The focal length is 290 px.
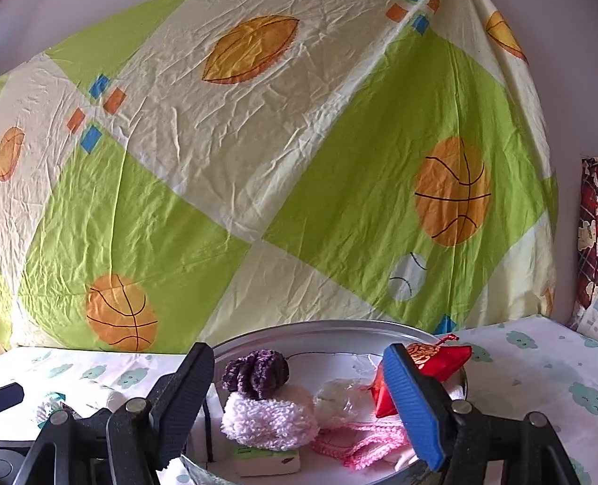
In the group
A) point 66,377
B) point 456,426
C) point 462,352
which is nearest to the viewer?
point 456,426

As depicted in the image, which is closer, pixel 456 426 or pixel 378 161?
pixel 456 426

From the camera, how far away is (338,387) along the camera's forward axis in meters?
0.235

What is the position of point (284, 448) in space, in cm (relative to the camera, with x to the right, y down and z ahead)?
(-1.0, 14.4, 16.6)

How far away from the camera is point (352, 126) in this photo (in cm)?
37.4

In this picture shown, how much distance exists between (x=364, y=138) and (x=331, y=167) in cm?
6.6

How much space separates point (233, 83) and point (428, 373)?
41.5cm

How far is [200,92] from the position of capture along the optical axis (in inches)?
14.29

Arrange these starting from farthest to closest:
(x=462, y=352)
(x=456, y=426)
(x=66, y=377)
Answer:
(x=66, y=377) > (x=462, y=352) > (x=456, y=426)

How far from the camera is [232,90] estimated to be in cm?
36.4

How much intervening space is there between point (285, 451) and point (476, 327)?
0.382 metres

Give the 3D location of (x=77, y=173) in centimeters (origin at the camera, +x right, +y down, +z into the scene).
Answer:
(-36.9, -12.6, 37.0)

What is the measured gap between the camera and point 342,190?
0.398m

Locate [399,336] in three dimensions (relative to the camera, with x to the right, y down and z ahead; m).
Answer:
(0.121, 0.110, 0.317)

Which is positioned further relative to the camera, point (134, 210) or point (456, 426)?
point (134, 210)

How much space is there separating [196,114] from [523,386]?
545mm

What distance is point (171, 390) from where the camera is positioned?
0.077 metres

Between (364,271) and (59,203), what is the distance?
527 mm

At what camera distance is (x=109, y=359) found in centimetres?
41.1

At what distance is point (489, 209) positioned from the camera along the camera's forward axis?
383mm

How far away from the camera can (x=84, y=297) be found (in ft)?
1.290

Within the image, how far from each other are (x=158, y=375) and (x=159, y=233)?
215 mm

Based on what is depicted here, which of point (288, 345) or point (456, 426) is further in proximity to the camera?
point (288, 345)
